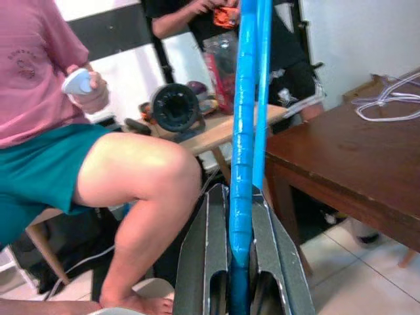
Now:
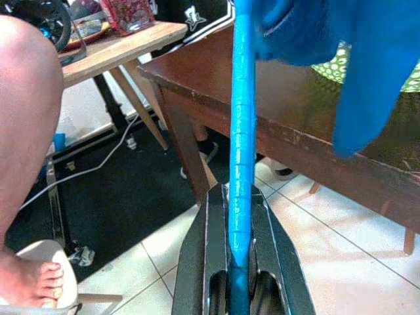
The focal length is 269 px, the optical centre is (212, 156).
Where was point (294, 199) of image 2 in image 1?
[380, 270]
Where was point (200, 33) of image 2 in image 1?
[290, 109]
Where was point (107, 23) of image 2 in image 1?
[215, 102]
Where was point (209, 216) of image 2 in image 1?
on the gripper
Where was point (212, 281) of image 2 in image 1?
on the gripper
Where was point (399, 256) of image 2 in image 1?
out of view
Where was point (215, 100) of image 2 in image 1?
[337, 185]
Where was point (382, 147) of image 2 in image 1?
out of view
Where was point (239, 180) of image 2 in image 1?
moved
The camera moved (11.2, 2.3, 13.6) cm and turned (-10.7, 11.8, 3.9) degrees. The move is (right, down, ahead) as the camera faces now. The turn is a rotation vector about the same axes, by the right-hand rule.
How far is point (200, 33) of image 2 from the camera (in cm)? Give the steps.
Match in image 1: (290, 109)
Lens distortion: small
Without the rotation = (290, 109) rotated by (10.7, -11.8, -3.9) degrees = (230, 54)
Parallax in x = 230 − 200 = 30 px
Pixels from centre = 230 − 212 = 18 px
Depth = (focal length × move right − pixels from centre × move ahead) ÷ parallax = (269 × 11.2 − 18 × 13.6) ÷ 30 = (3012.8 − 244.8) ÷ 30 = 2768 ÷ 30 = 92.3 cm
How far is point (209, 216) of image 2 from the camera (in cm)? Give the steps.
Match in image 1: it moves with the camera, so can't triangulate
Estimated depth ≈ 8.1 cm
